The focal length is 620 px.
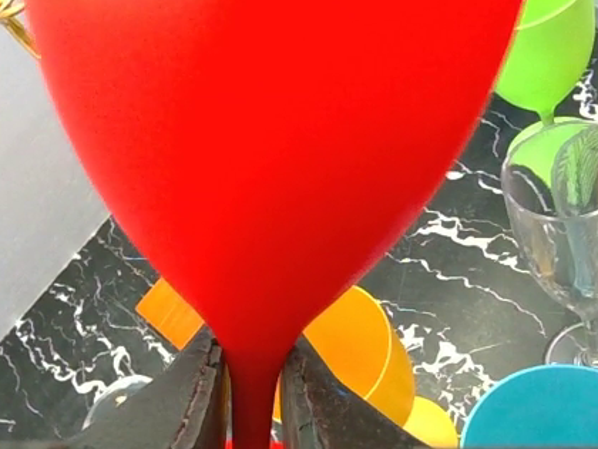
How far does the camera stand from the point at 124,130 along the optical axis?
0.084 metres

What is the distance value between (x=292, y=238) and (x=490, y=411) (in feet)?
0.701

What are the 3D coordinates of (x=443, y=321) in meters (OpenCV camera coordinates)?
(0.112, 0.076, 0.483)

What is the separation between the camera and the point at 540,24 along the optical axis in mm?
386

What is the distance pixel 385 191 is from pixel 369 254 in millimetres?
14

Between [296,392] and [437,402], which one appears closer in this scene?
[296,392]

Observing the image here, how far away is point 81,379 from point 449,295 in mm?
377

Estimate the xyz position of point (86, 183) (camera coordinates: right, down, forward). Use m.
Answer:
(-0.255, -0.049, 0.728)

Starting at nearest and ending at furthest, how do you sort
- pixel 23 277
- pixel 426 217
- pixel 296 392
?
pixel 296 392 → pixel 426 217 → pixel 23 277

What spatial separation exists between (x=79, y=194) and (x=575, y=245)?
23.52 inches

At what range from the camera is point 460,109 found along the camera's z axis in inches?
3.38

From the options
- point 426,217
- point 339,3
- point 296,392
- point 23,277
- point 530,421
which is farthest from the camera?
point 23,277

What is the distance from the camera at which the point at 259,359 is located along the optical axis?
11.2 cm

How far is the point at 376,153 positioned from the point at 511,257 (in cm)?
43.5

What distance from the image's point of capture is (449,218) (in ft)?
1.757

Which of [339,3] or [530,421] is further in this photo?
[530,421]

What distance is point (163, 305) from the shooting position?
597 mm

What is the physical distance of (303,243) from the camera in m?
0.091

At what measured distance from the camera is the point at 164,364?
1.900 feet

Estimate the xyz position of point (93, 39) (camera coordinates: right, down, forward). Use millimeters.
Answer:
(-27, -24, 79)

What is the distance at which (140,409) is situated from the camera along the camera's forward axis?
0.089 metres

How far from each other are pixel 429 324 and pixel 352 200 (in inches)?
16.40

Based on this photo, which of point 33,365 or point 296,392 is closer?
point 296,392
